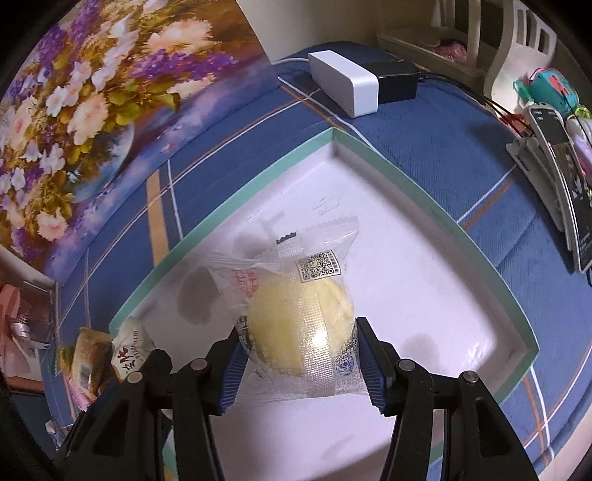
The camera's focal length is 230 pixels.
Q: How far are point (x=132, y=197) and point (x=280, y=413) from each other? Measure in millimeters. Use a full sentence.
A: A straight line from point (x=132, y=197) to point (x=280, y=413) would be 349 millimetres long.
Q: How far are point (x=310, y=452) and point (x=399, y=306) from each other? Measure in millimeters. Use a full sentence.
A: A straight line from point (x=310, y=452) to point (x=399, y=306) would be 125 millimetres long.
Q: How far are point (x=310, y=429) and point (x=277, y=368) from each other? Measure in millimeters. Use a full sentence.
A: A straight line from point (x=310, y=429) to point (x=277, y=368) would be 72 millimetres long.
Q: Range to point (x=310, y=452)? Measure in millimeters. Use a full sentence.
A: The camera is separated from point (x=310, y=452) by 122 millimetres.
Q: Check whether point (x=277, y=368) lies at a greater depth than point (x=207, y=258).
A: No
